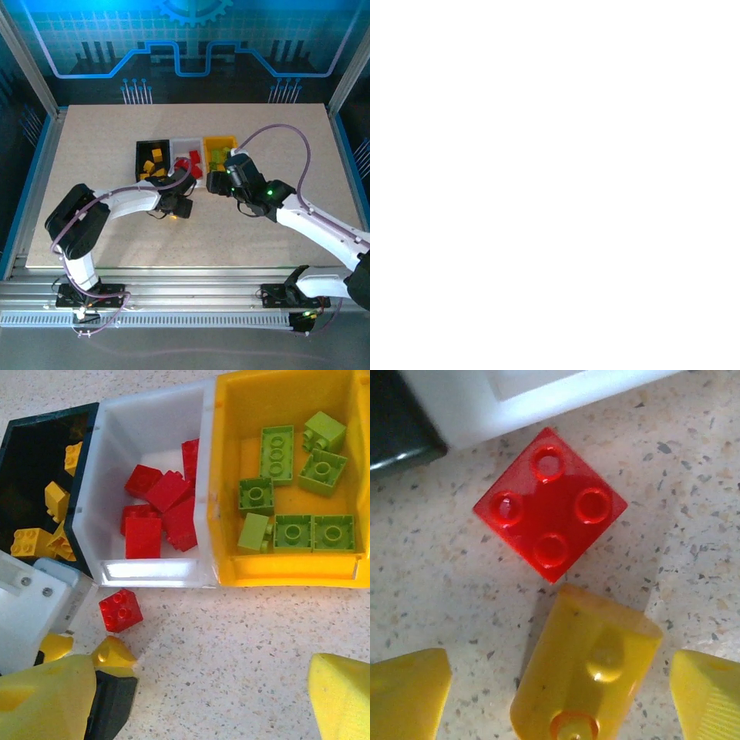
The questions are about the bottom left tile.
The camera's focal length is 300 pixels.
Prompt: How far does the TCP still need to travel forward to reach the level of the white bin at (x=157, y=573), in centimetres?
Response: approximately 16.5 cm

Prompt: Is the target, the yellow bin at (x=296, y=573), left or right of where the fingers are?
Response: right

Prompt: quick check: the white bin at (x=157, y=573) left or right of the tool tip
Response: left

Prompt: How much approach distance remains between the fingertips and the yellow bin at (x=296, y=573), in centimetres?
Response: approximately 13.6 cm

